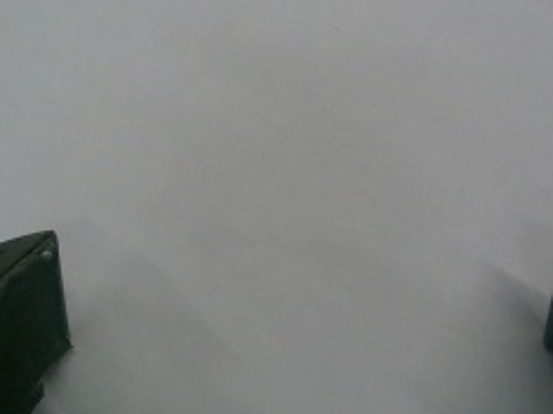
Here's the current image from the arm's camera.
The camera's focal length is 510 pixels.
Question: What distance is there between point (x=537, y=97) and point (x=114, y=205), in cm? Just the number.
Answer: 11.3

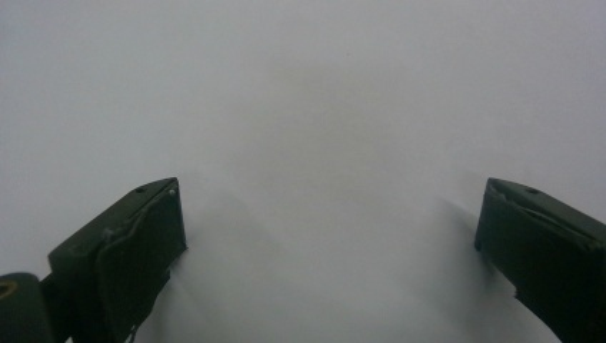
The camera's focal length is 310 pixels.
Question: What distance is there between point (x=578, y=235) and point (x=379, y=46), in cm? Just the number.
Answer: 11.0

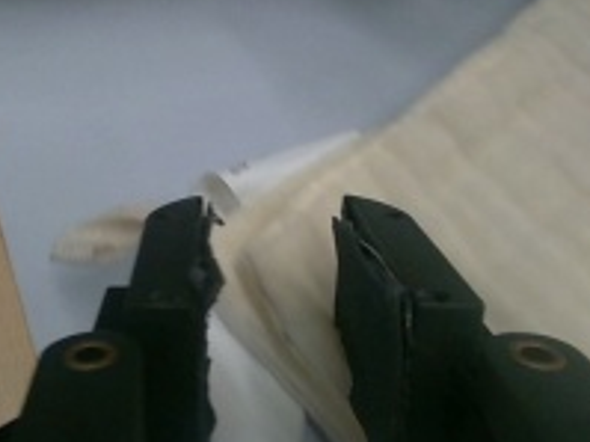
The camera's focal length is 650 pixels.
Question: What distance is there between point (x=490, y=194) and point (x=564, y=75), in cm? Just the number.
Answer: 4.3

